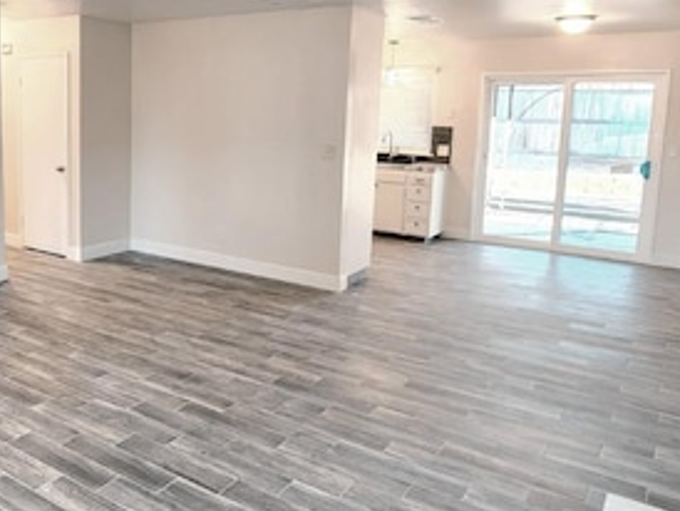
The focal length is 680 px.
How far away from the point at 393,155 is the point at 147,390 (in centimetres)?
566

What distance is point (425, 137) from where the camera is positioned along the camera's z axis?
8714 millimetres

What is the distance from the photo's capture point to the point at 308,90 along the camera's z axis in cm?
573

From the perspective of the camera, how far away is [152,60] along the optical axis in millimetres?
6363

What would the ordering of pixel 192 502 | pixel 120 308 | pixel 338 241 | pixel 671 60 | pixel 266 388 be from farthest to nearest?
pixel 671 60
pixel 338 241
pixel 120 308
pixel 266 388
pixel 192 502

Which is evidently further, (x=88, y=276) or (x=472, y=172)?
(x=472, y=172)

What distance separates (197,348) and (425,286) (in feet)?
8.46

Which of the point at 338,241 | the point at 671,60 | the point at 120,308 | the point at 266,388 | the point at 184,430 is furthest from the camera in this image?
the point at 671,60

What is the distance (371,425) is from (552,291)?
11.0 feet

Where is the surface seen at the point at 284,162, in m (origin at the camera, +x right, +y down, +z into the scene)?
(-0.54, -0.83, 5.96)

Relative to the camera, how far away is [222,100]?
20.1 feet

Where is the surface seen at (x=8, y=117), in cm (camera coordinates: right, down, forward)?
(-349, -145, 647)

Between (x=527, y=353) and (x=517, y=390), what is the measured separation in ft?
2.20

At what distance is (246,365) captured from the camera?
411 centimetres

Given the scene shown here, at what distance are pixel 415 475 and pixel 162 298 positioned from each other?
2.85 meters

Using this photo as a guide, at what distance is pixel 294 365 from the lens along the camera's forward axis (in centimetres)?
418

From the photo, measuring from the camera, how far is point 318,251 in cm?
595

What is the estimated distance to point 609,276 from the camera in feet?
23.4

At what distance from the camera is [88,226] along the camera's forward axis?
20.6ft

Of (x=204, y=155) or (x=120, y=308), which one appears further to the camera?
(x=204, y=155)

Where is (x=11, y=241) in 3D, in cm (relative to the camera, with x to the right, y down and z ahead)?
(-356, -14, 672)

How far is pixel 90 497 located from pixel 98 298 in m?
2.79

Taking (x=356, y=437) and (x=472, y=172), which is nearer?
(x=356, y=437)
